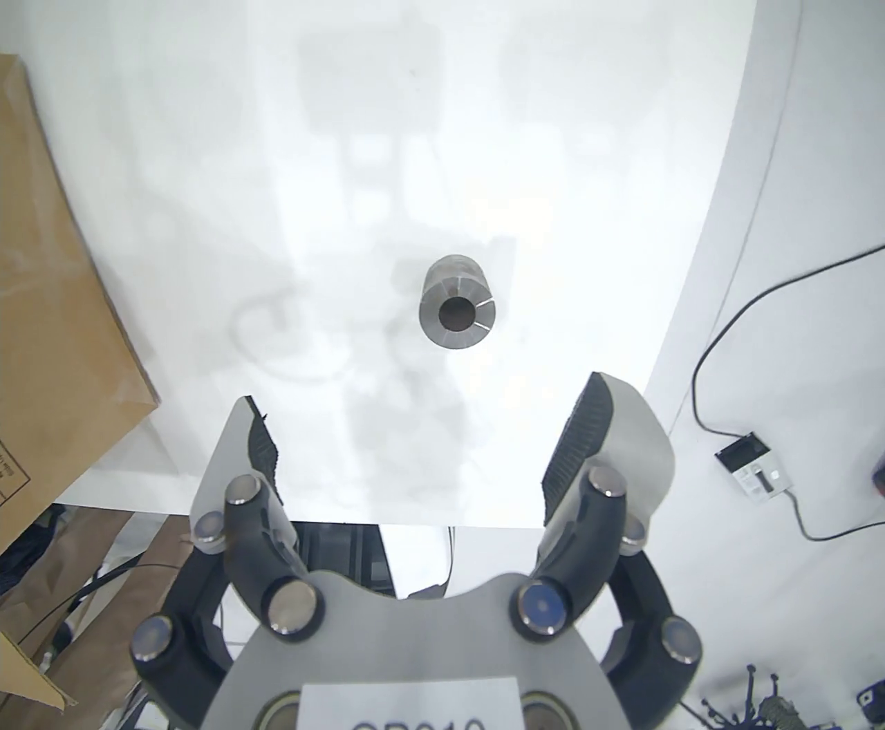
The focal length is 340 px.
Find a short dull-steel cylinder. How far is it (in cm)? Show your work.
Pixel: (458, 312)
Opposite edges: (420, 301), (494, 301)
Apparent size = 494 - 420 = 74 px
Physical size ≈ 3.5 cm
Depth = focal length · physical size / apparent size = 340 · 3.5 / 74 = 16.1 cm
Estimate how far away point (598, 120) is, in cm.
16.7
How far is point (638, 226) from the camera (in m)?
0.192
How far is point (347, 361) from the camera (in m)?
0.243
